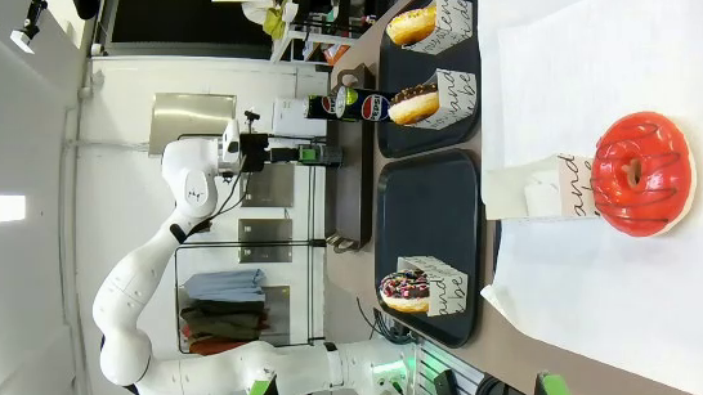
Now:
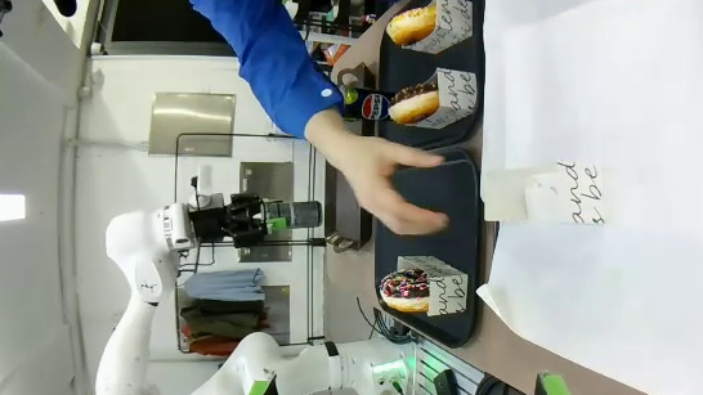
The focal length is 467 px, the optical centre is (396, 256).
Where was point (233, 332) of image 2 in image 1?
[234, 333]
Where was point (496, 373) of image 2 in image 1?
[496, 373]
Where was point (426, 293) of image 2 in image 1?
[426, 294]
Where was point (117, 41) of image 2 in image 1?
[118, 42]
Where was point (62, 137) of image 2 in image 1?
[63, 137]
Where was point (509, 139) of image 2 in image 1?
[508, 139]
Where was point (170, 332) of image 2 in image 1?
[171, 333]
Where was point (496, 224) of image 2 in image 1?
[497, 223]
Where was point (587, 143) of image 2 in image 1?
[587, 143]
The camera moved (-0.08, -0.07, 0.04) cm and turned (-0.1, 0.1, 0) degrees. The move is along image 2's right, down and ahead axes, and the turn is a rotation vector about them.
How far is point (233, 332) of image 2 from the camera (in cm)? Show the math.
In image 1: (234, 333)
Lens distortion: too large to triangulate
Depth by eye ≈ 428.0 cm
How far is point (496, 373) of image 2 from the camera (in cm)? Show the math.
In image 1: (496, 373)
Lens distortion: small
Without the rotation = (496, 373) rotated by (0.1, -0.1, 0) degrees = (495, 372)
Parallax in x = 495 - 496 = -1 px, too small to triangulate
Depth by eye ≈ 53.8 cm
